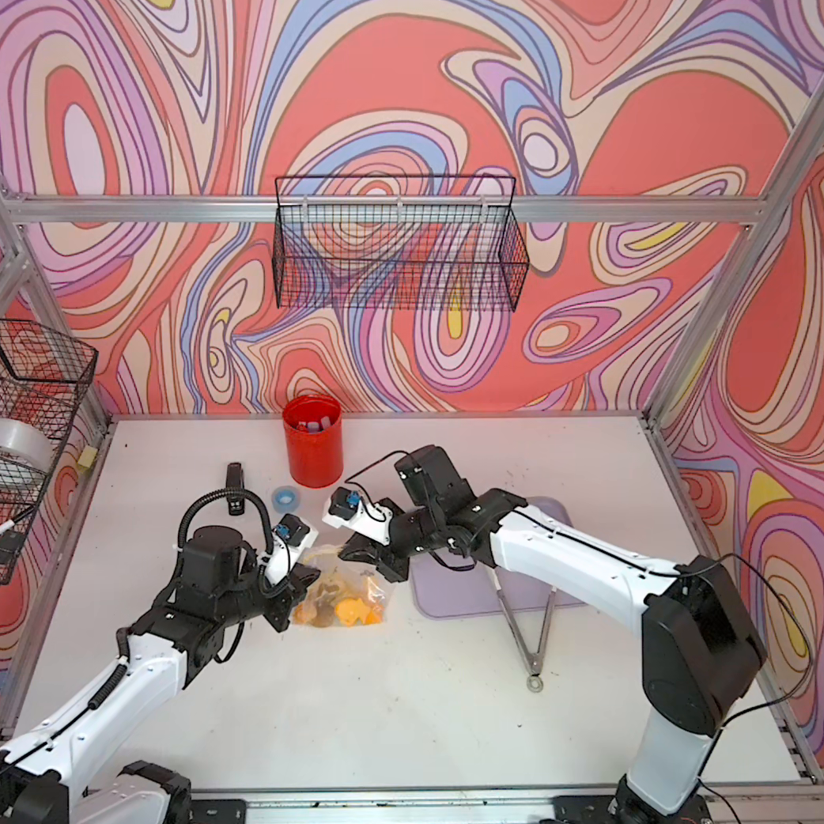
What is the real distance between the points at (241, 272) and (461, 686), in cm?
77.8
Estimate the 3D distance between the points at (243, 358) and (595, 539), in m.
0.801
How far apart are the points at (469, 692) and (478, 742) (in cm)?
7.0
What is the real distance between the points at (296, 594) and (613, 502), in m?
0.671
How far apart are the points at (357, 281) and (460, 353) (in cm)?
26.1
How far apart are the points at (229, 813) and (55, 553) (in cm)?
58.4
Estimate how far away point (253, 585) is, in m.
0.724
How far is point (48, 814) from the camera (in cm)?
40.0
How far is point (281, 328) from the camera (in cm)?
110.4
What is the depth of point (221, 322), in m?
1.095
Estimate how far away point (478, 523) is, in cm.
63.1
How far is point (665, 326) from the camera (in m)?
1.106
